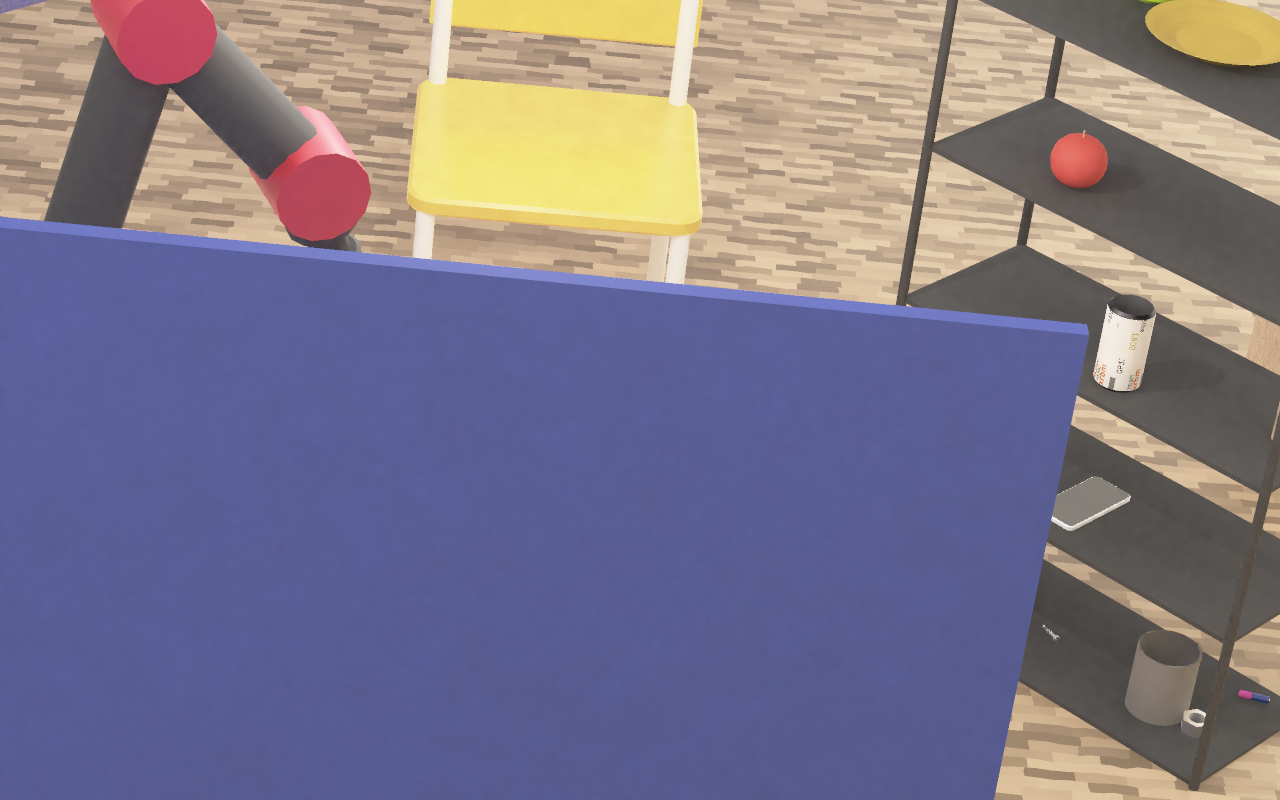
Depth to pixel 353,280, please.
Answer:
2.96 m
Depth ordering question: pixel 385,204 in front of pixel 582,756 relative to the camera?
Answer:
no
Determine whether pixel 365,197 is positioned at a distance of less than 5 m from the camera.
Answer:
yes
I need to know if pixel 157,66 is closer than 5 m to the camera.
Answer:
yes
